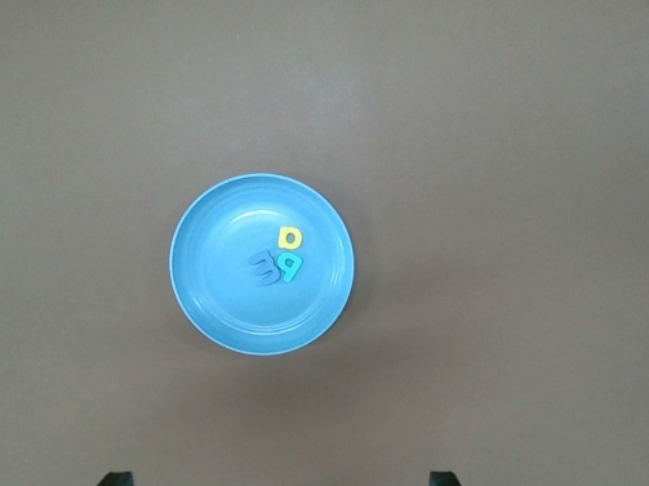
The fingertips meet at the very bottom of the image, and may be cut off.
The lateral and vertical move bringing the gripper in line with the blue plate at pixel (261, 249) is 4.9 cm to the left and 7.7 cm up.
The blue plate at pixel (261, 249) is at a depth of 54.9 cm.
